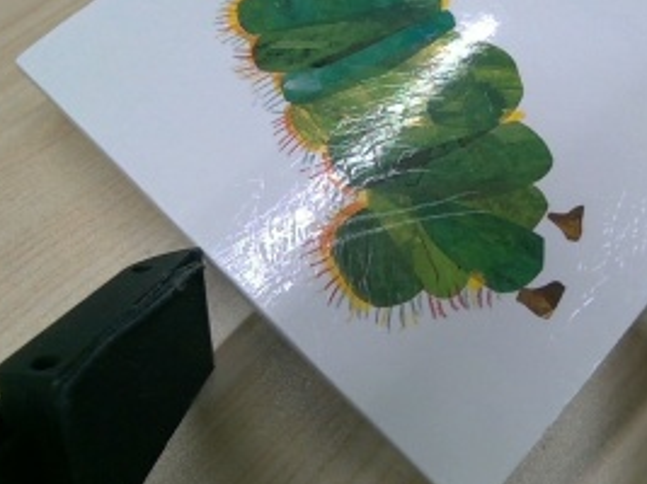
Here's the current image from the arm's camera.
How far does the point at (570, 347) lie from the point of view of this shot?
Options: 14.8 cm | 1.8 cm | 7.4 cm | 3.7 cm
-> 7.4 cm
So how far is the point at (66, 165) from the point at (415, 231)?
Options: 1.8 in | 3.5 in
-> 3.5 in
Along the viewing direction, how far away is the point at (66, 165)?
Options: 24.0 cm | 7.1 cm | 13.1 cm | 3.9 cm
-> 13.1 cm
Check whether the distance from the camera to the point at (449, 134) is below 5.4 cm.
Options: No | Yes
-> No
